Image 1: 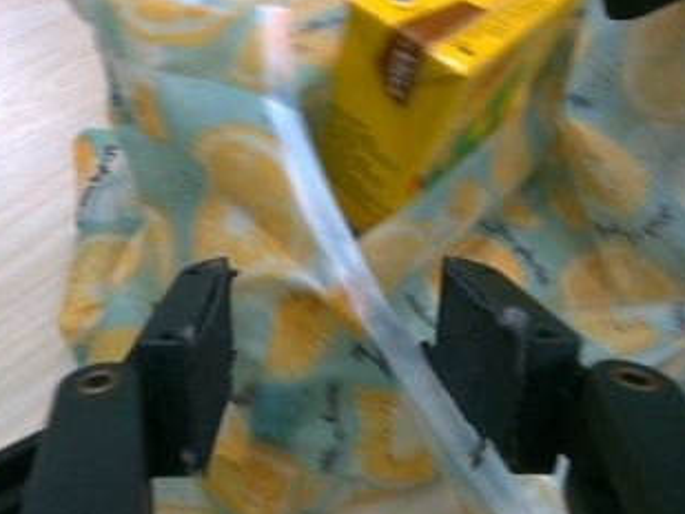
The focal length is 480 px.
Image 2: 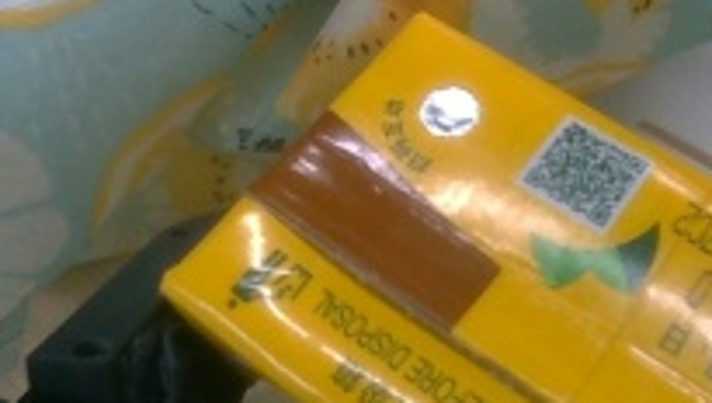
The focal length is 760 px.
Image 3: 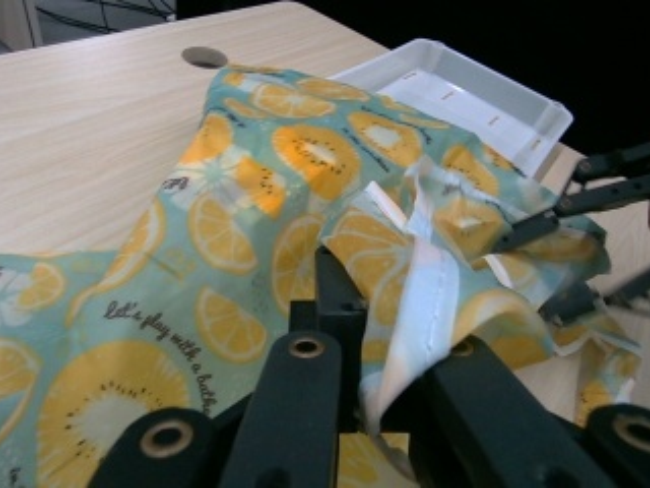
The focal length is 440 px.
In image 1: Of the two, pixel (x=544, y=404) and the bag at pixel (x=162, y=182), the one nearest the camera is pixel (x=544, y=404).
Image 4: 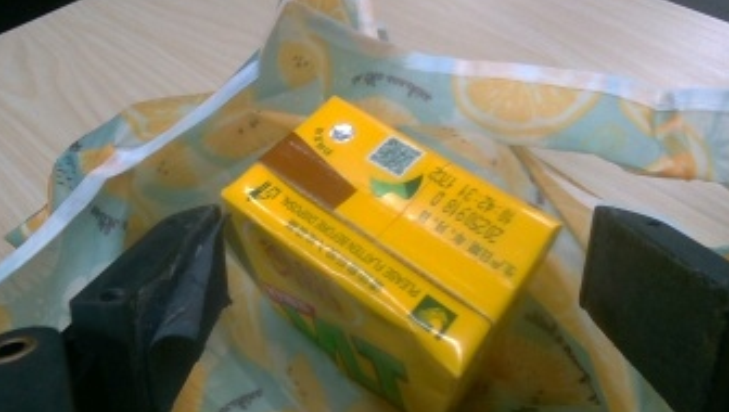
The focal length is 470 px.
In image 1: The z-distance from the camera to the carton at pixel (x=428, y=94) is 140 millimetres.
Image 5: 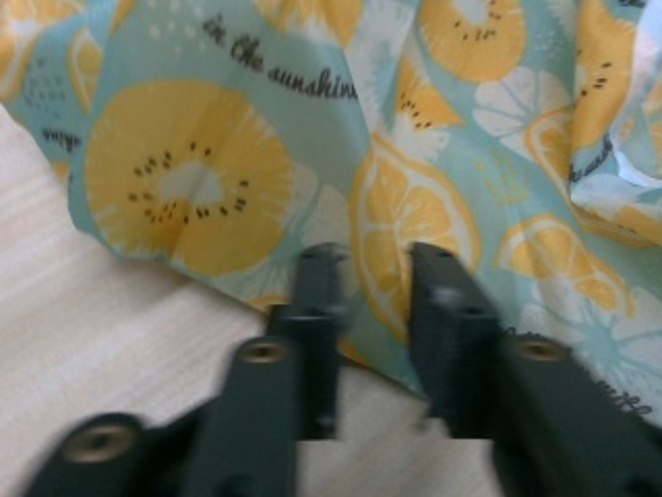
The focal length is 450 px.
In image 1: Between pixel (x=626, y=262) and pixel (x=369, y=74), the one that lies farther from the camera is pixel (x=626, y=262).
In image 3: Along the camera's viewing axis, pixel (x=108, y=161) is 335 millimetres out.
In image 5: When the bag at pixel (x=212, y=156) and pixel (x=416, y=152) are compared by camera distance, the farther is pixel (x=416, y=152).
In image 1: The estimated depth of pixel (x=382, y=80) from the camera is 146 millimetres.
